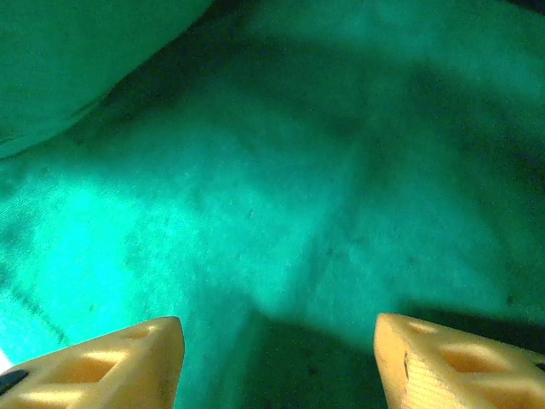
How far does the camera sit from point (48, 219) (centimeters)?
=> 14.2 cm from the camera.
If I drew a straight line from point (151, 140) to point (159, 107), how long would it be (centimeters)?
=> I'd say 1.7 cm.
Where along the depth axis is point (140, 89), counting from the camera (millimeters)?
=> Roughly 157 mm from the viewpoint.
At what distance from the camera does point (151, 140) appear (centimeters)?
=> About 14.6 cm.
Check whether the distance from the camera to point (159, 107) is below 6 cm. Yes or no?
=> No
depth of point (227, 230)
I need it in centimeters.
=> Maybe 12.6 cm.
